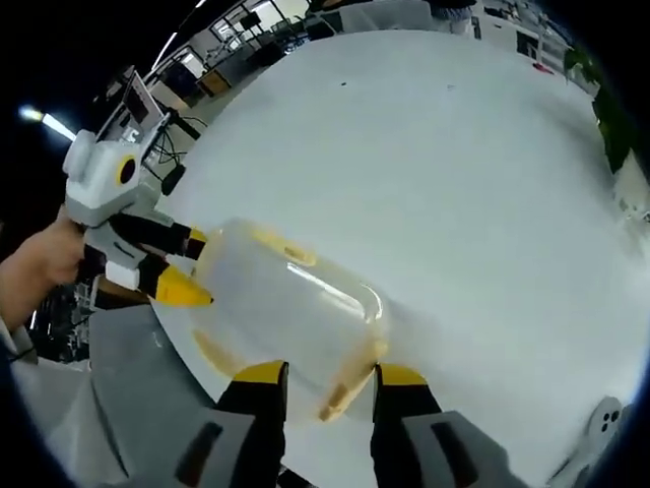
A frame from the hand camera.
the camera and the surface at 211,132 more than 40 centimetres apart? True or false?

true

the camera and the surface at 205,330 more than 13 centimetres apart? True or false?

true

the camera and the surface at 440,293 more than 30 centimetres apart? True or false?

false

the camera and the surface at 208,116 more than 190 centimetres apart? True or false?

true

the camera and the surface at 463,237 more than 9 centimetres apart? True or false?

true

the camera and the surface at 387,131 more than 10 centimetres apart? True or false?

true

